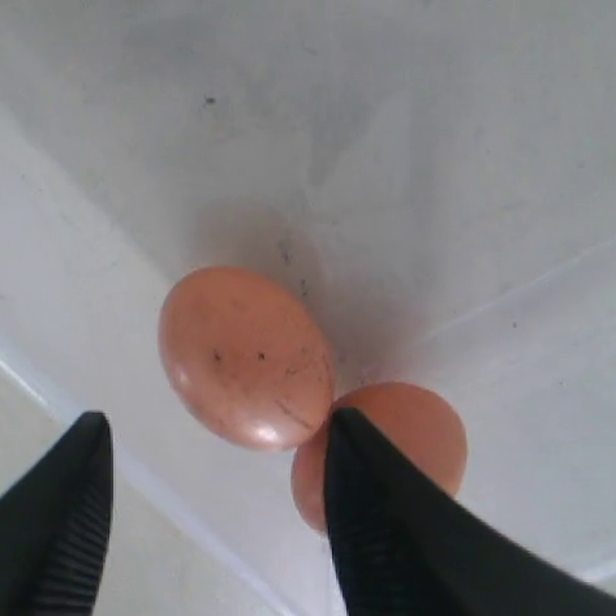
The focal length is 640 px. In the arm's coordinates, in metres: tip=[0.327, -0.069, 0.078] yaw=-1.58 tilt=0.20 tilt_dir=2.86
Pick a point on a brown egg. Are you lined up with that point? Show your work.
Brown egg: pixel (245, 354)
Where the gripper would land: (230, 328)
Offset right in the picture ≈ 0.004 m
Offset up in the picture ≈ -0.005 m
Picture right, in the arm's axes = (cos(yaw), sin(yaw)) = (cos(-1.58), sin(-1.58)) = (-0.009, -1.000)
Picture up, in the arm's axes = (-sin(yaw), cos(yaw)) = (1.000, -0.009)
Move = offset right × picture right + offset up × picture up = 0.004 × (-0.009, -1.000) + (-0.005) × (1.000, -0.009) = (-0.005, -0.004) m
Target = tip + move = (0.327, -0.069) + (-0.005, -0.004) = (0.322, -0.073) m
Distance to move = √((-0.005)² + (-0.004)²) = 0.006 m
Lined up (within 0.02 m)? 0.006 < 0.02, so yes
